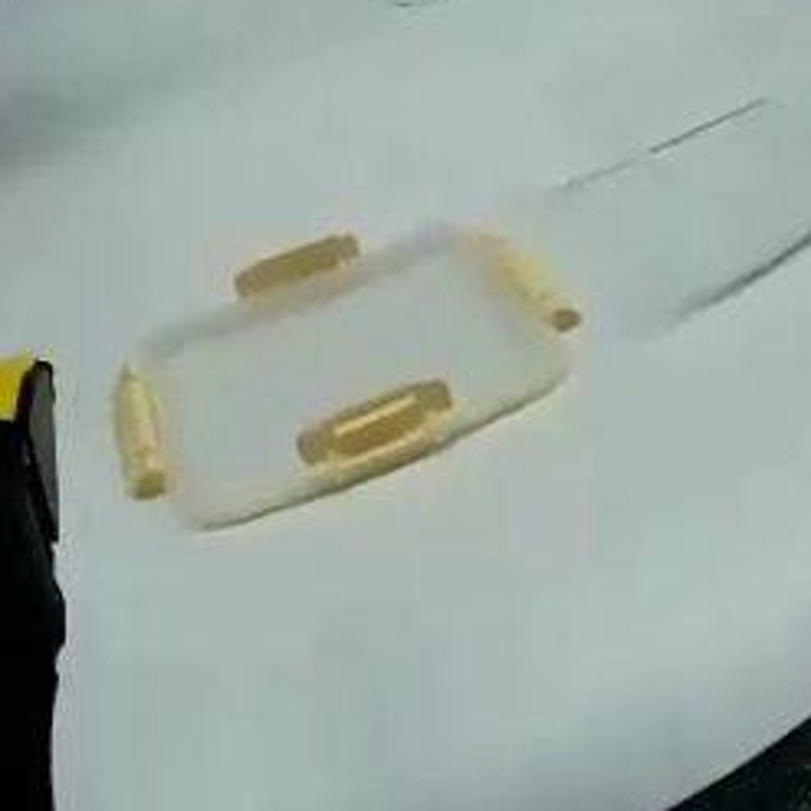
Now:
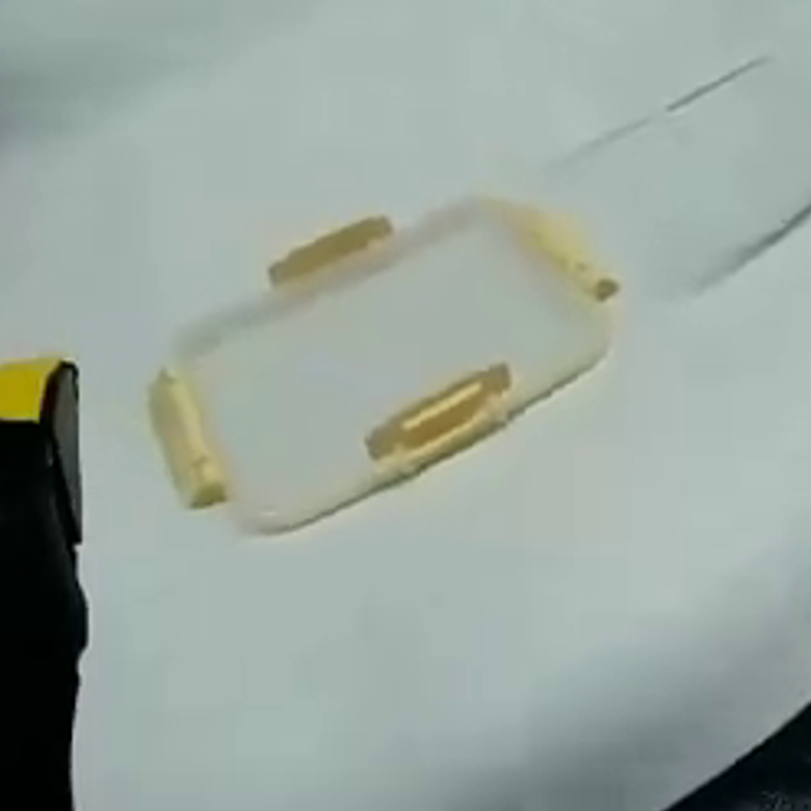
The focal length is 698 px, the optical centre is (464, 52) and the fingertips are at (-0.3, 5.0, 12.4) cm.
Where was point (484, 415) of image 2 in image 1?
[425, 431]
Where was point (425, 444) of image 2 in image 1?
[361, 454]
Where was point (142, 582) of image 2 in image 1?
[121, 583]
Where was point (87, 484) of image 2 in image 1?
[63, 484]
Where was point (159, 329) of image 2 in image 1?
[133, 332]
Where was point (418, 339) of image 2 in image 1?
[373, 357]
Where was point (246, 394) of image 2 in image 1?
[206, 402]
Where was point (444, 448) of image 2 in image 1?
[386, 460]
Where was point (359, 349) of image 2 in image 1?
[315, 362]
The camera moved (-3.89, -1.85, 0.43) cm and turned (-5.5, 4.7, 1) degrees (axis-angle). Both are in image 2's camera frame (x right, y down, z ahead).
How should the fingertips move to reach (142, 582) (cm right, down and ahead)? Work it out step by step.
In image 1: (121, 583)
Lens distortion: too large to triangulate
Estimated depth: about 18.3 cm
Right of the camera: about -12.0 cm
Down from the camera: about 19.9 cm
From the fingertips = (right, down, depth) - fingertips = (-12.0, 19.9, 18.3) - (-0.3, 5.0, 12.4) = (-11.7, 14.9, 5.9) cm
Between the fingers? no
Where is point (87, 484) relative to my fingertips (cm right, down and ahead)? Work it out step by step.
In image 1: (63, 484)
Lens distortion: too large to triangulate
Estimated depth: about 21.6 cm
Right of the camera: about -15.6 cm
Down from the camera: about 17.9 cm
From the fingertips = (right, down, depth) - fingertips = (-15.6, 17.9, 21.6) - (-0.3, 5.0, 12.4) = (-15.3, 12.9, 9.2) cm
Between the fingers? no
